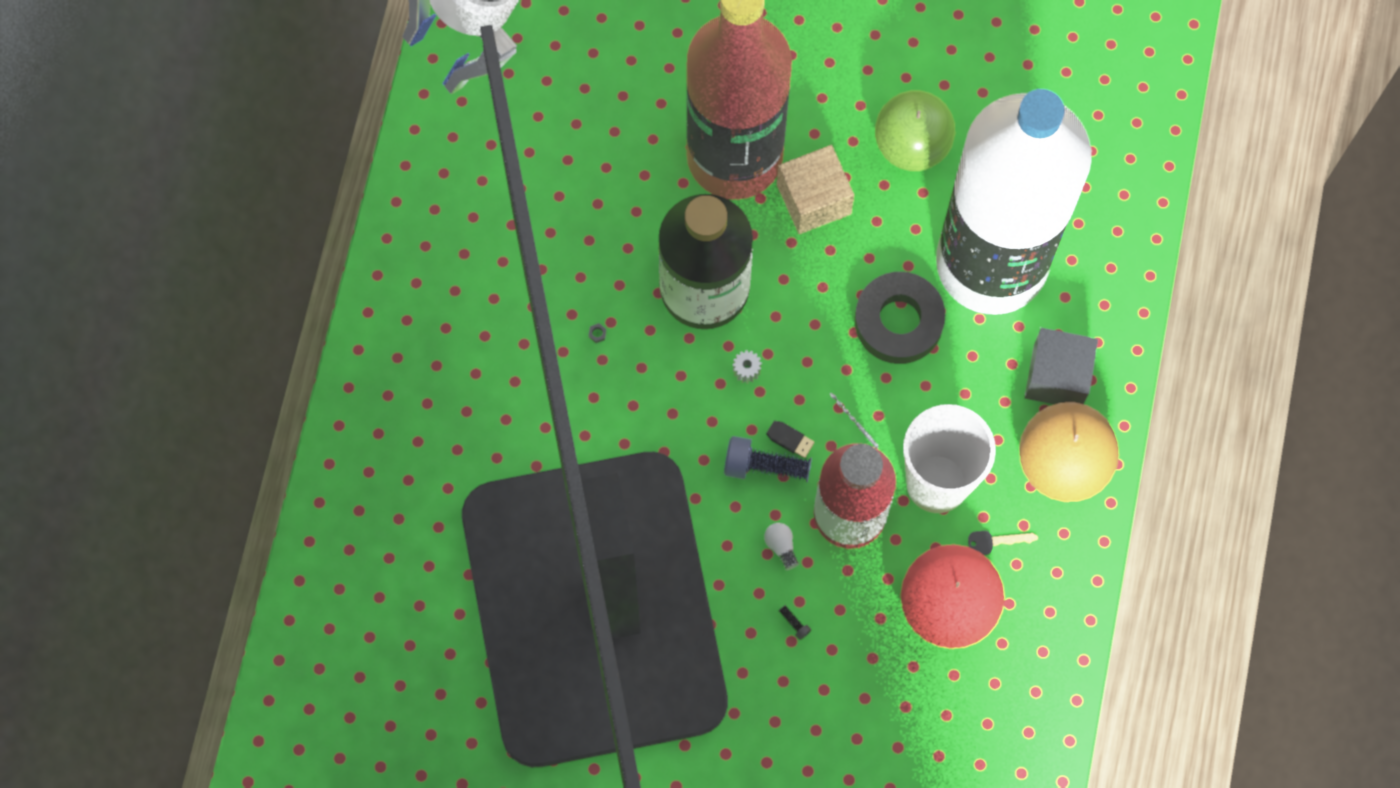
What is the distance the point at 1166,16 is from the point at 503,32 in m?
0.593

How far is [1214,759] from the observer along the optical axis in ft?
9.013

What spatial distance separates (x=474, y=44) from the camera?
2.187 metres

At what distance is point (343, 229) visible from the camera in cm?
289.8

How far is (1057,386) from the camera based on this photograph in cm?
206.4

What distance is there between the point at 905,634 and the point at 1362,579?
46.1 centimetres

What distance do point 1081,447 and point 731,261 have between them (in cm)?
29.3

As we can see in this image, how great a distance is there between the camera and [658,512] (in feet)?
6.796

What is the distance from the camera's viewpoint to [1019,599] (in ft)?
6.773

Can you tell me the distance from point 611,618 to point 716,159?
1.188ft

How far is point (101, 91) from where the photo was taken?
1983 mm

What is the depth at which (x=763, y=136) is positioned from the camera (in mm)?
2036

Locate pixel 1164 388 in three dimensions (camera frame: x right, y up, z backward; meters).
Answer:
(0.482, 0.006, -2.854)

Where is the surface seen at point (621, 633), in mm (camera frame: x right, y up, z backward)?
(-58, -177, -2031)

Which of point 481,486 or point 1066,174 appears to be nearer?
point 1066,174

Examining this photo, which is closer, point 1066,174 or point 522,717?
point 1066,174

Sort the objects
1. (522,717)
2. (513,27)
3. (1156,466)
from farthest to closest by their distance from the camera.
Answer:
(1156,466)
(513,27)
(522,717)
